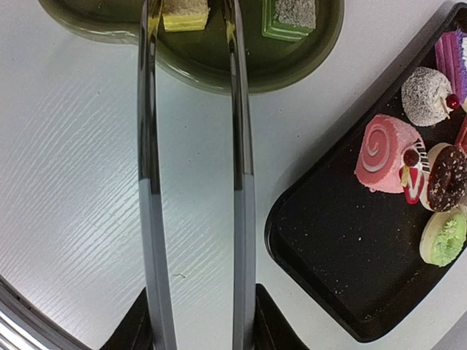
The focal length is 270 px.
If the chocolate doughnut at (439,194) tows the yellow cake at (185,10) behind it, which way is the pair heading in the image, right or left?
right

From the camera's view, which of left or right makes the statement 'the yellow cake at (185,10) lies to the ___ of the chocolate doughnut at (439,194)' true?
left

